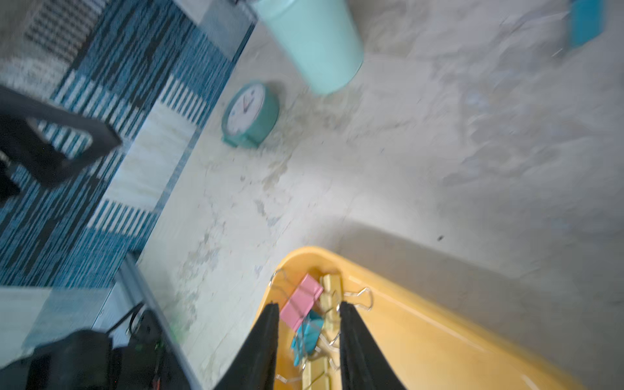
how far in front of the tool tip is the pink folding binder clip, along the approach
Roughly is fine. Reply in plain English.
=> Approx. 4 in.
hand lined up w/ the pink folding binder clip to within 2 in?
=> No
